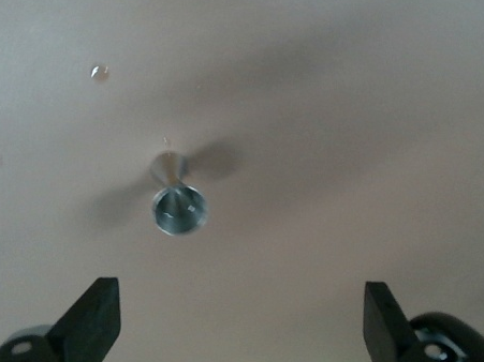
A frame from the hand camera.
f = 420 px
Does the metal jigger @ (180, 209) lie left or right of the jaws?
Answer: Left.
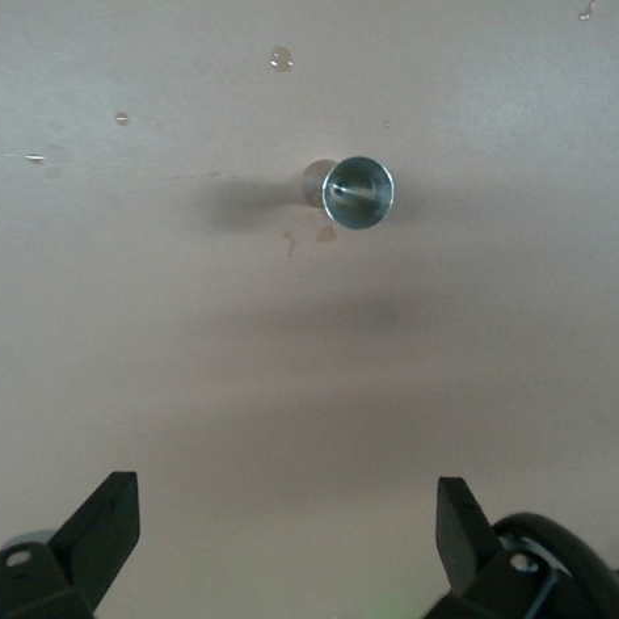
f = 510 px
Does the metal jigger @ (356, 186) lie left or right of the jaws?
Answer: Right.
